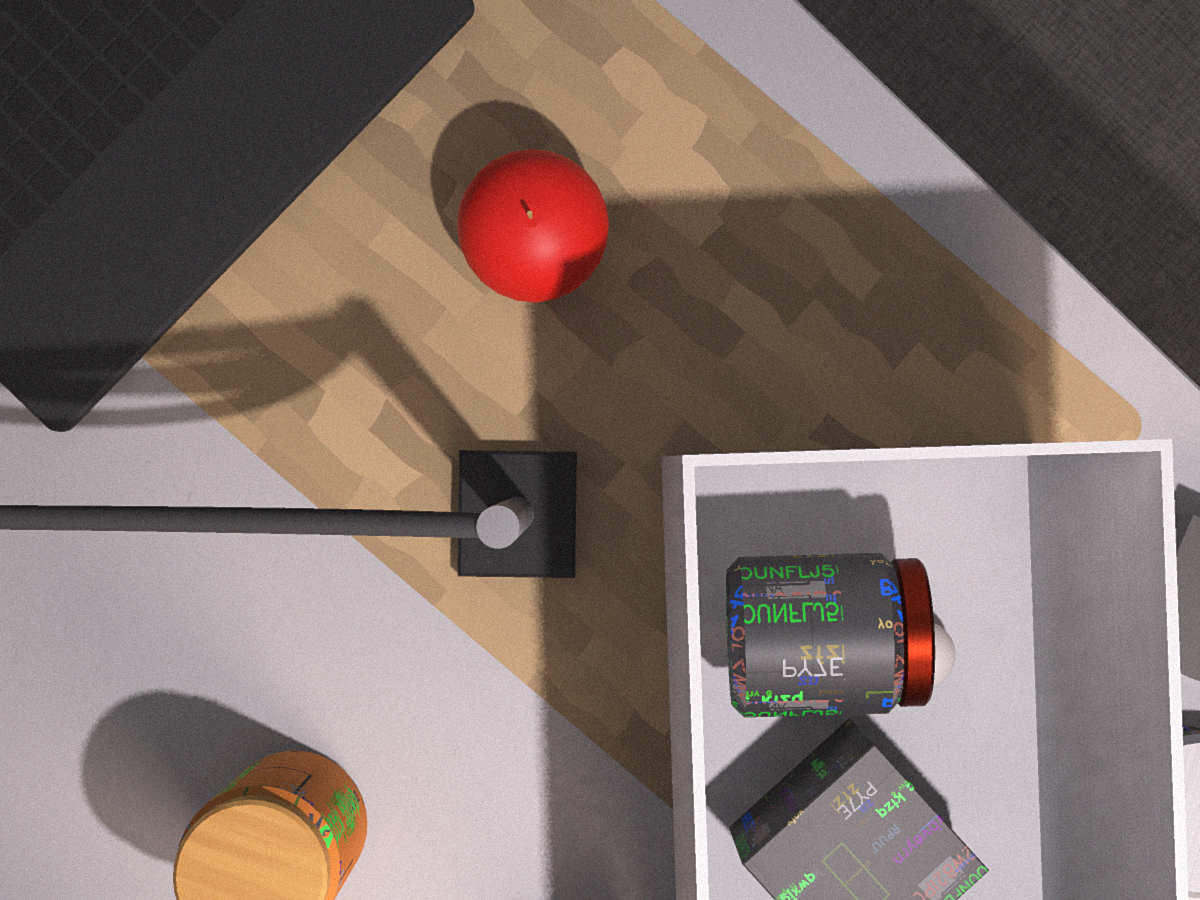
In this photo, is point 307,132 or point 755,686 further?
point 307,132

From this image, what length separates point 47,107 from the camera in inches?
35.76

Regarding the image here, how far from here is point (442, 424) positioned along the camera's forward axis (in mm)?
920

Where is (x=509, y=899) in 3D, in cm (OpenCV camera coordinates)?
(-4.8, 24.1, 91.9)

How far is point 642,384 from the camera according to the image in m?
0.920

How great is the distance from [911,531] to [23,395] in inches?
18.76

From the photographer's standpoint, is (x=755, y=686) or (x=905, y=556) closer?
(x=755, y=686)

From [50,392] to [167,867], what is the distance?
0.261m

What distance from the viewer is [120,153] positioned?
2.980ft

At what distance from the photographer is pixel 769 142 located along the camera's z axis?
0.922 meters

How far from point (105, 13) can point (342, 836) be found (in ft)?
1.466

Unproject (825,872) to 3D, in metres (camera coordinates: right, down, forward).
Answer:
(0.109, 0.205, 0.832)

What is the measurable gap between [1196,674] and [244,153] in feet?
1.855

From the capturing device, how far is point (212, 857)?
794mm

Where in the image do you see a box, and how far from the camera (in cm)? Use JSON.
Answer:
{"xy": [852, 831], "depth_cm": 83.2}

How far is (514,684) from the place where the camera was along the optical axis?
0.920m

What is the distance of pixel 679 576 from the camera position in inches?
29.93
